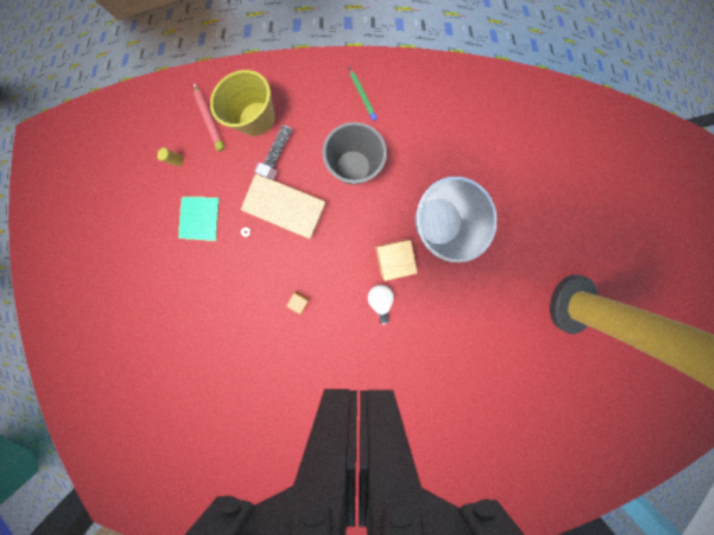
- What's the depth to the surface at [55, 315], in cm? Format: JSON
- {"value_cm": 41.1}
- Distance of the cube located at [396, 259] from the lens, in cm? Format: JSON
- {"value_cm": 37.8}
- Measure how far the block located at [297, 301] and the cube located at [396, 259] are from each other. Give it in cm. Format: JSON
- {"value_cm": 13.1}
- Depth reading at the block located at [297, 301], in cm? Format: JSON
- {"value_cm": 39.9}
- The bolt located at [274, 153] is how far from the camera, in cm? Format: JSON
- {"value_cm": 38.1}
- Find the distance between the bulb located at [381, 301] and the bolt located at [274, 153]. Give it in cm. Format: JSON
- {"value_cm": 22.4}
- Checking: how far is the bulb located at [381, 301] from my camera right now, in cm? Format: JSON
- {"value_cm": 39.0}
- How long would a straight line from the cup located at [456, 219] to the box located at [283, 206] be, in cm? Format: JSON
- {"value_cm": 21.8}
